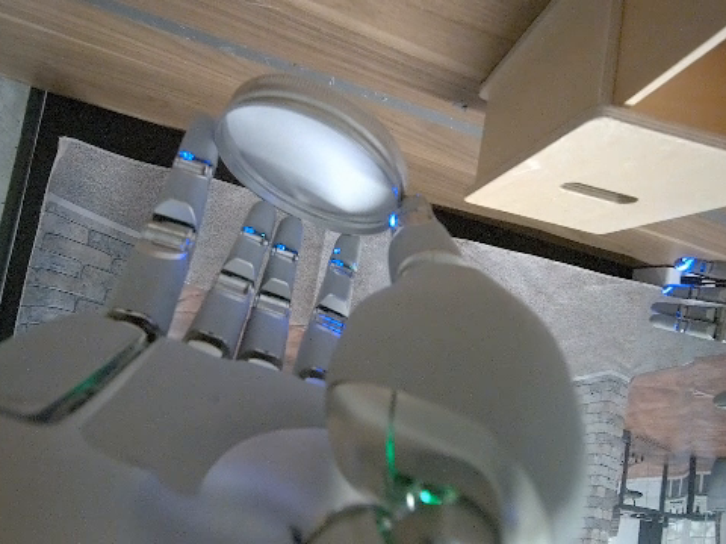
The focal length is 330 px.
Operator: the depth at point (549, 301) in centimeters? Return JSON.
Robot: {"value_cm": 68.4}
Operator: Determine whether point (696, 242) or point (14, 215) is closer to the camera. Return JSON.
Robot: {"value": "point (14, 215)"}
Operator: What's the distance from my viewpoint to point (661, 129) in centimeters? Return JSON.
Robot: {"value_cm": 20.9}
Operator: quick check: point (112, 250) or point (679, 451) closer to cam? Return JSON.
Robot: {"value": "point (112, 250)"}
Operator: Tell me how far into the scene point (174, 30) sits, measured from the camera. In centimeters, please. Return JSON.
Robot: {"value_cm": 32.4}
